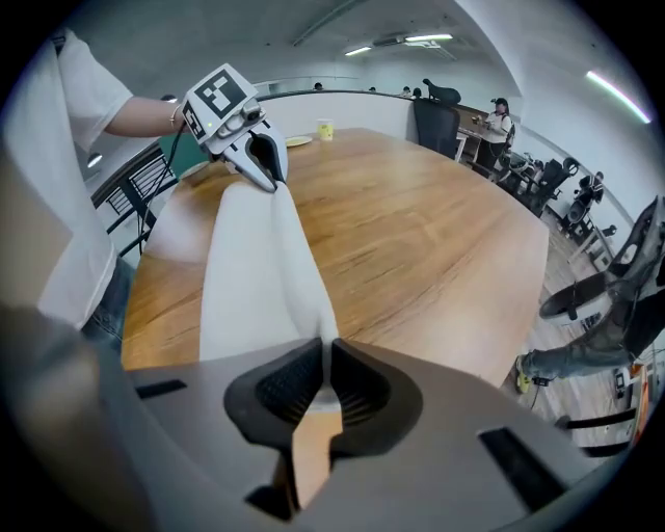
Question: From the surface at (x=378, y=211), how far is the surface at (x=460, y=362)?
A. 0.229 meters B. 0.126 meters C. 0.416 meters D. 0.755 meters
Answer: A.

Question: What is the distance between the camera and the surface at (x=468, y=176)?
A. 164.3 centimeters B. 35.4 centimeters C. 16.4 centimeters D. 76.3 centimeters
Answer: B.

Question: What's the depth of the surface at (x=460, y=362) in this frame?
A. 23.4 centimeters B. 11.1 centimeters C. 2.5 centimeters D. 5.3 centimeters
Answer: B.

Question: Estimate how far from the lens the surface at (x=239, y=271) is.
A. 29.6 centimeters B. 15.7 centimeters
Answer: B.

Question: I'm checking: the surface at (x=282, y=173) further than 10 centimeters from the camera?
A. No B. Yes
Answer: B.

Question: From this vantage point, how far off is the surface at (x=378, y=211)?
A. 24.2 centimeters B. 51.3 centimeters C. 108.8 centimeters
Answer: A.

